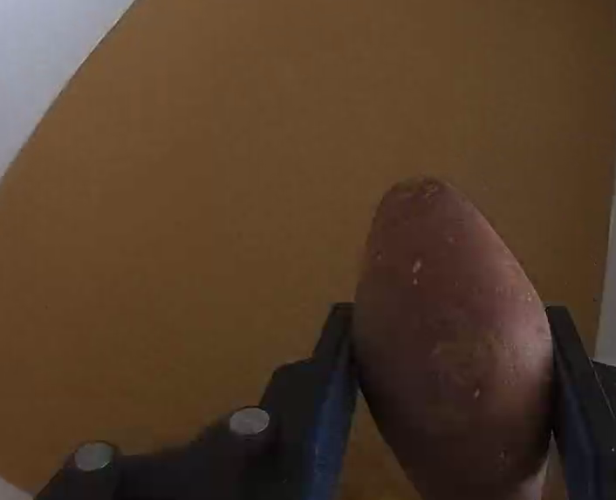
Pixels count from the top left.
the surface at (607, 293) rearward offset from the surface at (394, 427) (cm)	14.2
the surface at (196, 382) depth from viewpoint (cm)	21.0
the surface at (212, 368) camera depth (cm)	21.3
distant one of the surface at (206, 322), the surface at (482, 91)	surface at (482, 91)
